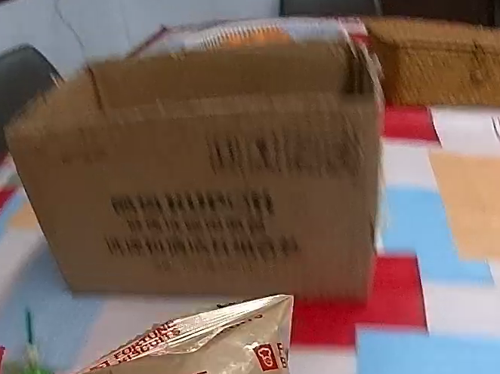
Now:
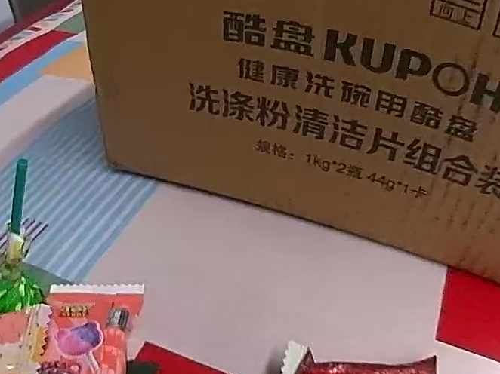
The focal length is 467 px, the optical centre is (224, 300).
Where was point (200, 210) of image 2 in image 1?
[133, 309]
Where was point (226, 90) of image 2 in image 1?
[125, 238]
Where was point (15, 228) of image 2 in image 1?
[31, 342]
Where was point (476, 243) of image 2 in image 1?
[299, 282]
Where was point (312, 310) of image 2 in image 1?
hidden
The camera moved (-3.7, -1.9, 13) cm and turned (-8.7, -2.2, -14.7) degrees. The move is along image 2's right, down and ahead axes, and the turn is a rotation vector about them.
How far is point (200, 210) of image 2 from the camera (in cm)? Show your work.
Same point in image 1: (133, 309)
Lens distortion: small
Corrected for the turn = (133, 309) rotated by (8.7, 2.2, 14.7) degrees = (160, 217)
Parallax in x = 160 - 200 = -40 px
Pixels from centre = 160 - 224 = -64 px
Depth = (focal length · move right - pixels from centre · move ahead) / parallax = (467 · (-3.7) - (-64) · 13) / (-40) = (-1727.9 - (-832)) / (-40) = -895.9 / (-40) = 22.4 cm
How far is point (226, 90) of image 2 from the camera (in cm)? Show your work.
Same point in image 1: (125, 238)
Lens distortion: too large to triangulate
Depth by eye ≈ 17.2 cm
